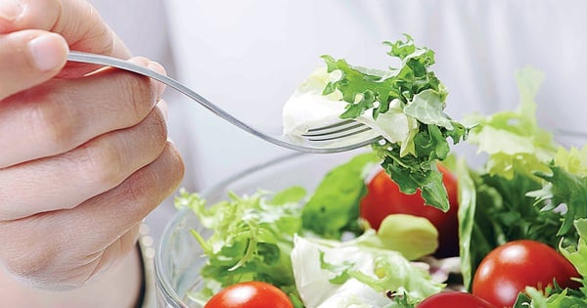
Q: distance camera the silver fork located at (305, 142)
A: 57.3 cm
Q: What distance separates the fork tines from the camera?
A: 57.5 cm
Q: camera to the lettuce on fork located at (385, 113) distance pls
A: 55.9 cm
